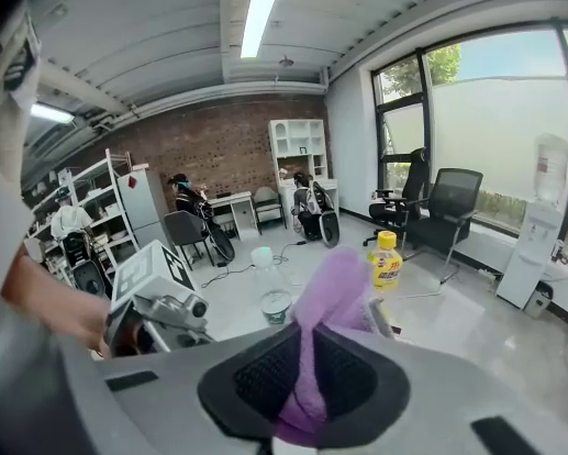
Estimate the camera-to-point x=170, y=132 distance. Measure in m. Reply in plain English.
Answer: About 2.67 m from the camera.
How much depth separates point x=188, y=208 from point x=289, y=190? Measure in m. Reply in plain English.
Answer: 0.89 m, approximately.
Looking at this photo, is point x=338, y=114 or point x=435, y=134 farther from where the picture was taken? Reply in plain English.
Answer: point x=338, y=114
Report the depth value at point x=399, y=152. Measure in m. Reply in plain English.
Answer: Depth: 2.16 m.
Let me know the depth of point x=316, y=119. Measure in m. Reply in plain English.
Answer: Somewhere near 3.20 m.
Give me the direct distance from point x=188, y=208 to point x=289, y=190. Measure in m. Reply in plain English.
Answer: Roughly 1.62 m.
